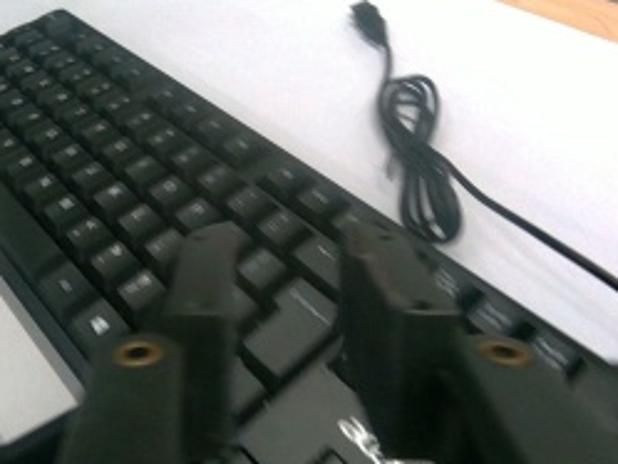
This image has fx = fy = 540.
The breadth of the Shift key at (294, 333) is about 19 mm.
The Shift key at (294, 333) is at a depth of 179 mm.
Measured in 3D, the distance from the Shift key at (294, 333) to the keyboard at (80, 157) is 132 mm.
